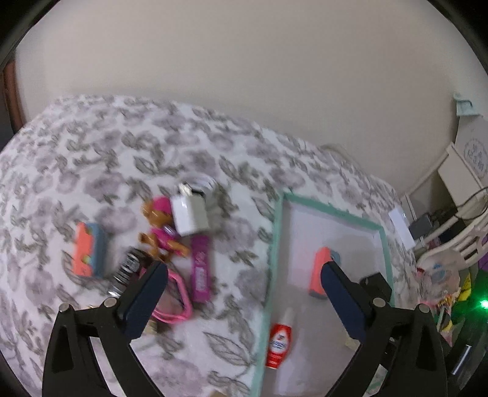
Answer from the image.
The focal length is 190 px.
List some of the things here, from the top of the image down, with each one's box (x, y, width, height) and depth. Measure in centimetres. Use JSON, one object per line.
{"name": "teal-rimmed tray", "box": [251, 193, 143, 204], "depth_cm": 28.0}
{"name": "purple marker", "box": [191, 234, 20, 69], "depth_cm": 19.6}
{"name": "pink-handled scissors", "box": [140, 268, 52, 56], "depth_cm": 16.4}
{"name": "black plastic part", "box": [359, 273, 33, 29], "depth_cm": 20.7}
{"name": "red glue bottle", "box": [266, 308, 28, 61], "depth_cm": 16.4}

